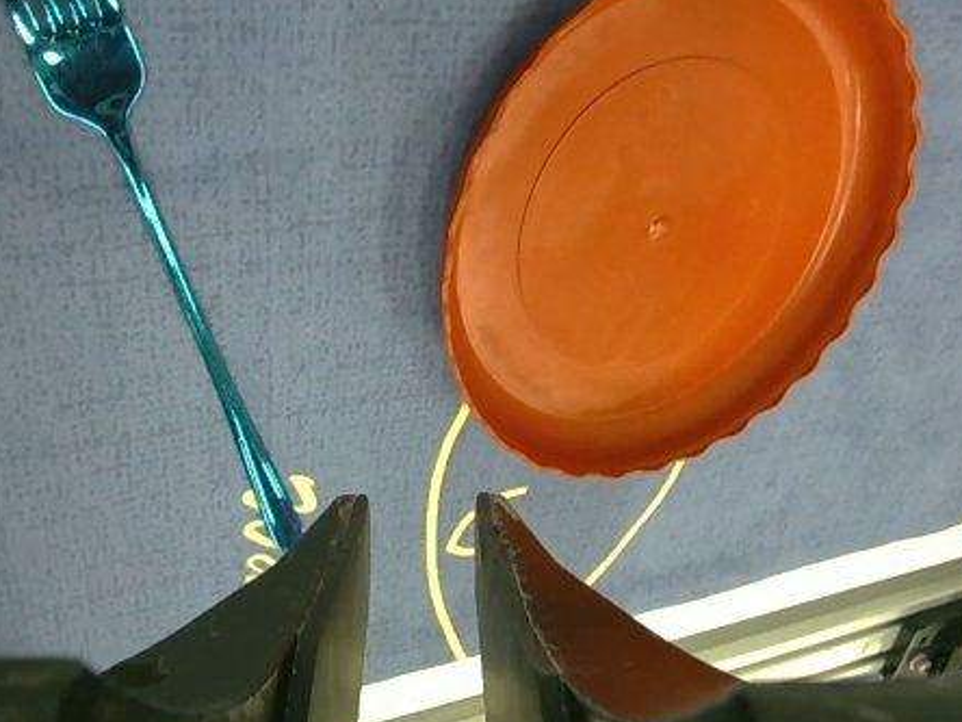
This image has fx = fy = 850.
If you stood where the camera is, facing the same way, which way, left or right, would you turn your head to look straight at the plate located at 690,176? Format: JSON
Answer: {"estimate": "right"}
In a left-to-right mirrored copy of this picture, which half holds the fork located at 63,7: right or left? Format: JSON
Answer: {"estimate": "right"}
